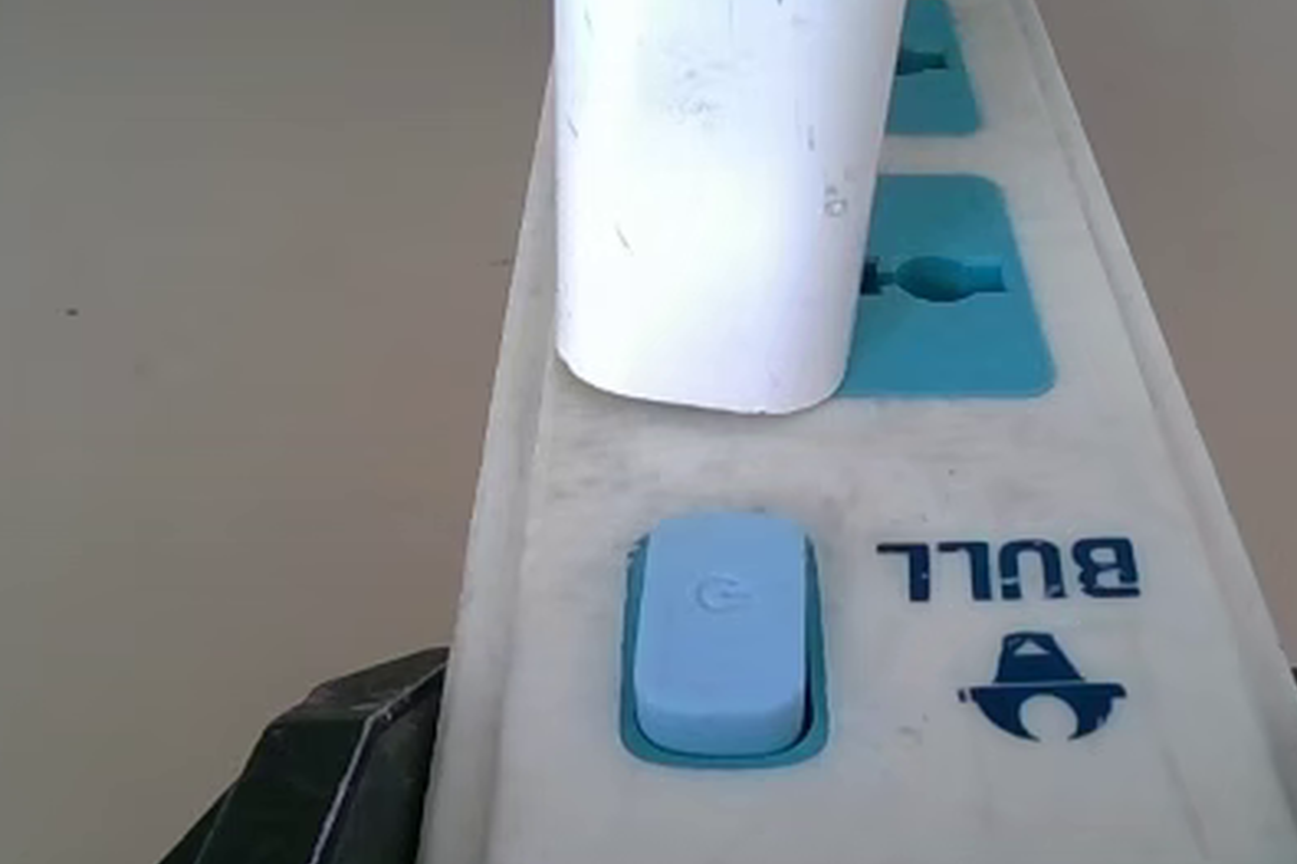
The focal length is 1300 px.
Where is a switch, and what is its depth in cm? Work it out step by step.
Position in the image: (717, 642)
Endpoints: (627, 634), (817, 640)
Apparent size = √((817 - 627)² + (640 - 634)²) = 190 px
Real size ≈ 1.2 cm
Distance from the camera = focal length · real size / apparent size = 1300 · 1.2 / 190 = 8.2 cm
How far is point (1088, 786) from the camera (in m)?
0.077
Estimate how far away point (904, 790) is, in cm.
7.7
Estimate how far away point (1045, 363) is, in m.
0.102
